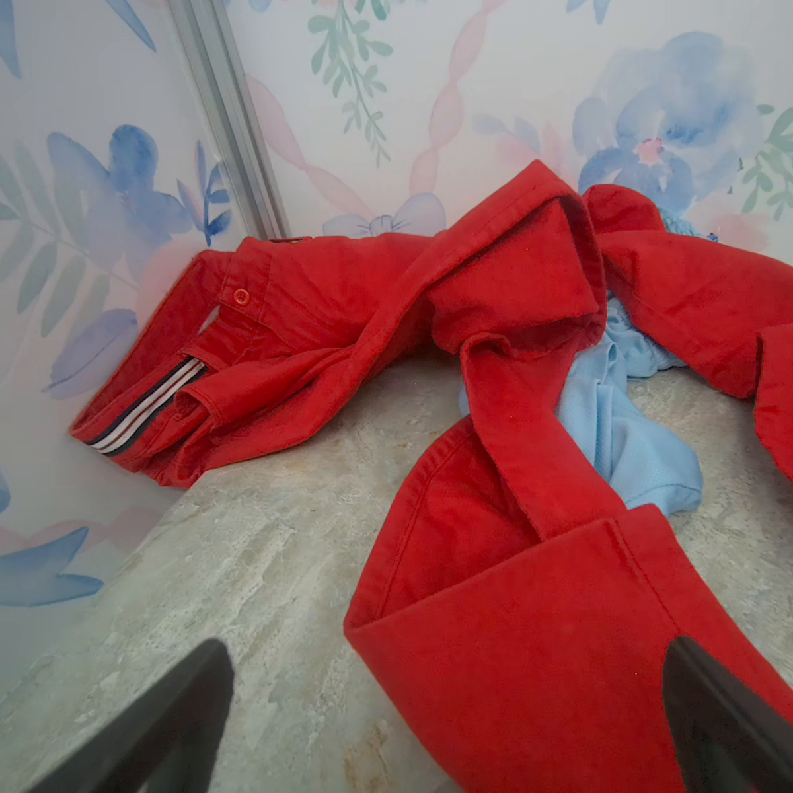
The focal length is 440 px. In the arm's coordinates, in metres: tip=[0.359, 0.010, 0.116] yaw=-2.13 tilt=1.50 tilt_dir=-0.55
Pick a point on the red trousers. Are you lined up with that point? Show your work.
Red trousers: pixel (525, 599)
Where the gripper would land if it went straight down: below the picture
Error right in the picture: about 0.022 m
Error up in the picture: about 0.049 m
Picture right, in the arm's axes = (cos(yaw), sin(yaw)) = (cos(-2.13), sin(-2.13)) = (-0.531, -0.848)
Picture up, in the arm's axes = (-sin(yaw), cos(yaw)) = (0.848, -0.531)
Move = error right * picture right + error up * picture up = 0.022 * (-0.531, -0.848) + 0.049 * (0.848, -0.531) = (0.030, -0.045) m
Target = tip + move = (0.359, 0.010) + (0.030, -0.045) = (0.389, -0.035) m
Length of the move = sqrt(0.030^2 + (-0.045)^2) = 0.054 m
Lined up (within 0.02 m)? 0.054 >= 0.02, so no
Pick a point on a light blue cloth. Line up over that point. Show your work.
Light blue cloth: pixel (644, 460)
Where the gripper would land if it went straight down: below the picture
Error right in the picture: about 0.093 m
Error up in the picture: about 0.122 m
Picture right, in the arm's axes = (cos(yaw), sin(yaw)) = (cos(-2.13), sin(-2.13)) = (-0.531, -0.848)
Picture up, in the arm's axes = (-sin(yaw), cos(yaw)) = (0.848, -0.531)
Move = error right * picture right + error up * picture up = 0.093 * (-0.531, -0.848) + 0.122 * (0.848, -0.531) = (0.054, -0.144) m
Target = tip + move = (0.359, 0.010) + (0.054, -0.144) = (0.413, -0.134) m
Length of the move = sqrt(0.054^2 + (-0.144)^2) = 0.154 m
Lined up before moving (within 0.02 m)? 0.154 >= 0.02, so no
